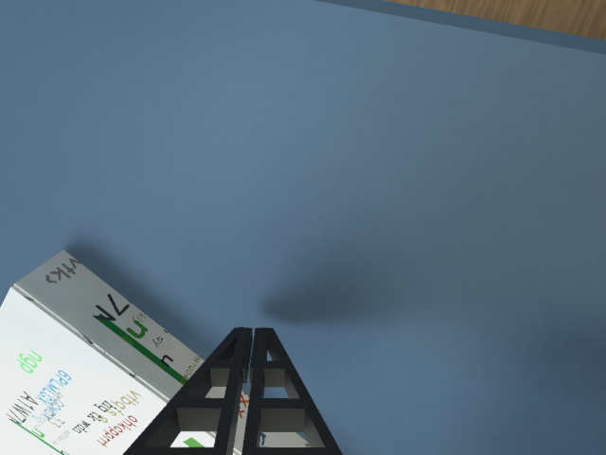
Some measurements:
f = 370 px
lens-to-surface at (152, 144) distance	9.3 centimetres.
camera-to-surface at (133, 394) distance	11.9 centimetres.
measured depth of the surface at (211, 265)	10.8 centimetres.
